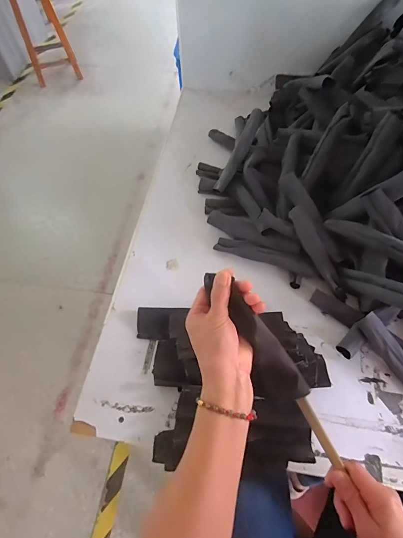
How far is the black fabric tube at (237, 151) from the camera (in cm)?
66.8
